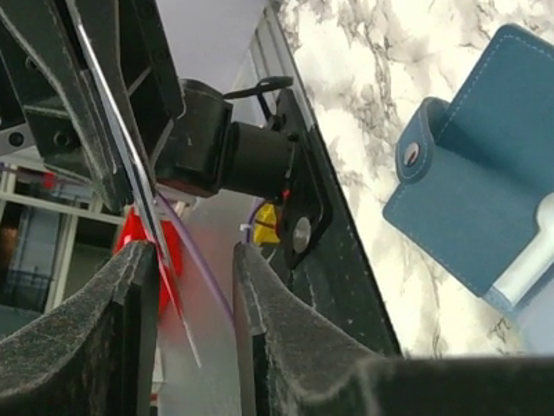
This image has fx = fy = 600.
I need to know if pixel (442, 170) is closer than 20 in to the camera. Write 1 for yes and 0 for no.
1

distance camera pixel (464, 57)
about 13.9 in

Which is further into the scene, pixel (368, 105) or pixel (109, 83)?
pixel (368, 105)

